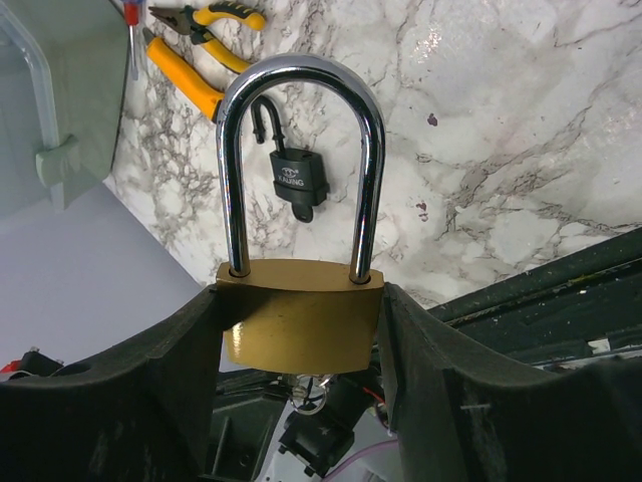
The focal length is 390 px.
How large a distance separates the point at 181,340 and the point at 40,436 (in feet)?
0.15

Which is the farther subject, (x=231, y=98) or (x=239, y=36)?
(x=239, y=36)

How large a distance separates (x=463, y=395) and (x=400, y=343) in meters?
0.05

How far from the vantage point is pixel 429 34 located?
253 millimetres

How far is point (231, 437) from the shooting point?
206mm

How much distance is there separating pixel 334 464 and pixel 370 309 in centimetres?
49.6

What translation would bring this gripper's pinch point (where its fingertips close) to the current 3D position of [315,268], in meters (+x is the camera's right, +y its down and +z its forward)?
(0.003, -0.011, -0.008)

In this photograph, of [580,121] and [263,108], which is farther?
[263,108]

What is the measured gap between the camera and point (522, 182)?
0.27 meters

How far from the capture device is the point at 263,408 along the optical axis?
0.602ft

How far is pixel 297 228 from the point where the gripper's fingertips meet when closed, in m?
0.33

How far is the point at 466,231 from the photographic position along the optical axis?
32.7 centimetres

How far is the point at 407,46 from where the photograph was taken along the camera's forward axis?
26.6 cm

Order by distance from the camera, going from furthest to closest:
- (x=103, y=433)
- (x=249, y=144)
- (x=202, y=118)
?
(x=202, y=118) > (x=249, y=144) > (x=103, y=433)

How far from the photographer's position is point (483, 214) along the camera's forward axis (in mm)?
308

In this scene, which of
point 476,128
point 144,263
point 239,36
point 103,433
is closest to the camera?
point 103,433

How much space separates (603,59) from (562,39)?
0.02 meters

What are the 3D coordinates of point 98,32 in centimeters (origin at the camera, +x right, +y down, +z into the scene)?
(-23.6, -22.1, 40.7)

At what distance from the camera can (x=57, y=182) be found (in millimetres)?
560

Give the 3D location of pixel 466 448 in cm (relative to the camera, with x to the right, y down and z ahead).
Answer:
(2.5, 3.6, 6.9)

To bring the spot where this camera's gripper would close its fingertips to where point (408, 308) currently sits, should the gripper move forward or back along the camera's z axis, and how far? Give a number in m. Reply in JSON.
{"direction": "back", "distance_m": 0.032}

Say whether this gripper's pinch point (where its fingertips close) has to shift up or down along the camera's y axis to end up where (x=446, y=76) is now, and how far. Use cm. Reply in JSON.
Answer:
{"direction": "up", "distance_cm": 13.1}

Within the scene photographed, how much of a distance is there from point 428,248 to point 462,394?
12.06 inches

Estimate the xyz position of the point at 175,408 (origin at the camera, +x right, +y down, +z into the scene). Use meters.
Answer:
(-0.036, 0.040, 0.095)

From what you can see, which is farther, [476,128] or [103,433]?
[476,128]

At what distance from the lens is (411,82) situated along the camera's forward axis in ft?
0.92

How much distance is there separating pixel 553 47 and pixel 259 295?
214 mm
